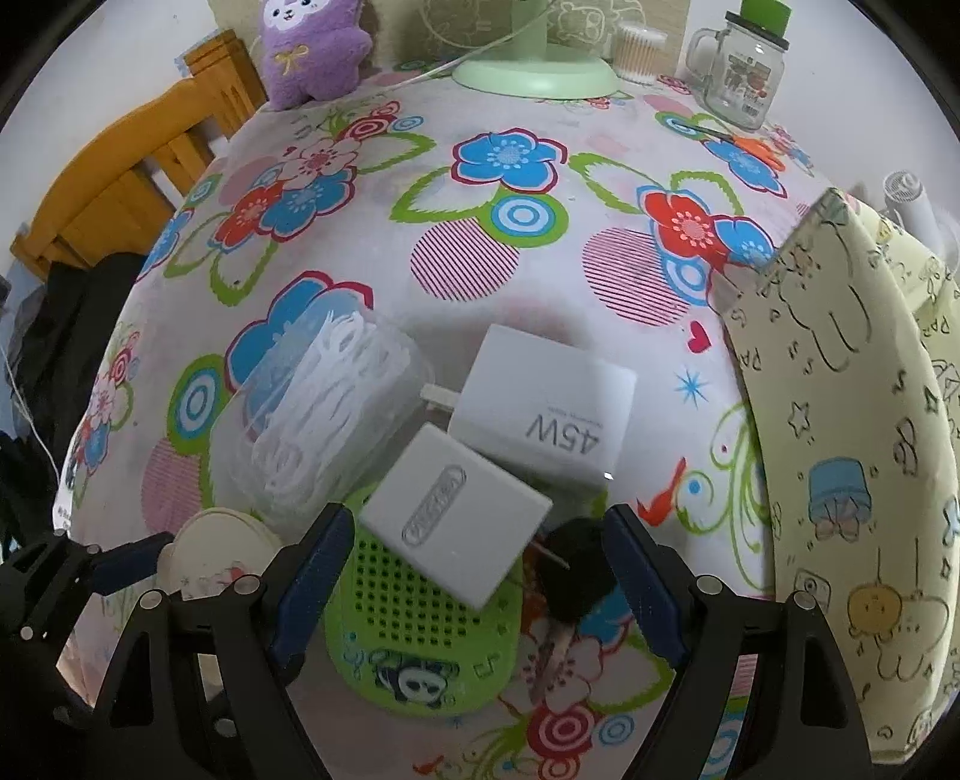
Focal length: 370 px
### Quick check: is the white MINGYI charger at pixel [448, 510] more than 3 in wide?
no

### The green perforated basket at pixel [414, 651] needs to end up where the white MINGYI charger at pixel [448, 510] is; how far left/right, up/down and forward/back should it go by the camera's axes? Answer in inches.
right by 0.5 in, then up by 2.2 in, then back by 0.3 in

